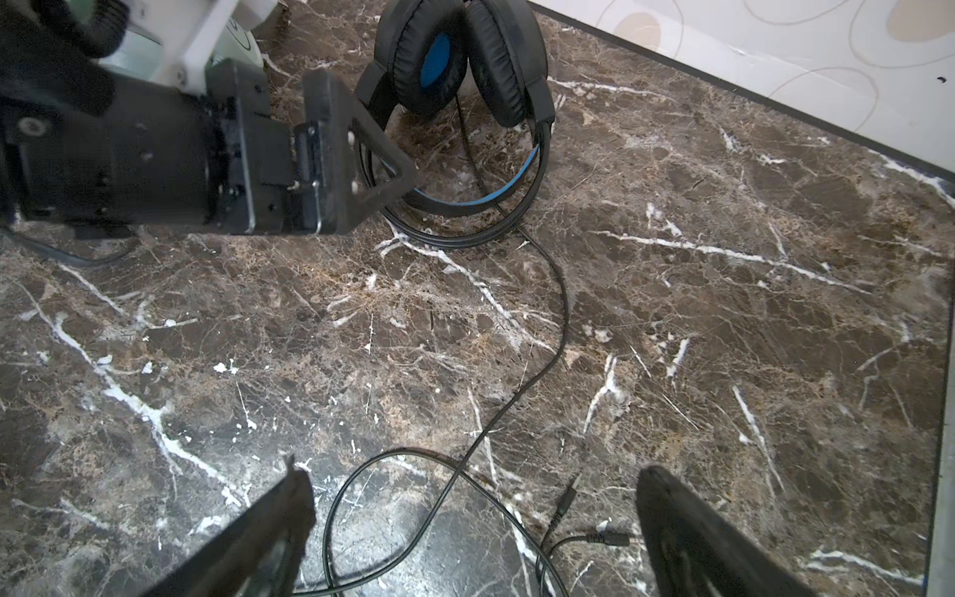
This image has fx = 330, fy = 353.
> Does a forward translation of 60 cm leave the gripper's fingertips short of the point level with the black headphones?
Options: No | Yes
No
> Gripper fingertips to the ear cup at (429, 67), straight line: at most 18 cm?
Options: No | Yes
No
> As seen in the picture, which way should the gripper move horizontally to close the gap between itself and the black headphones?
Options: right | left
left
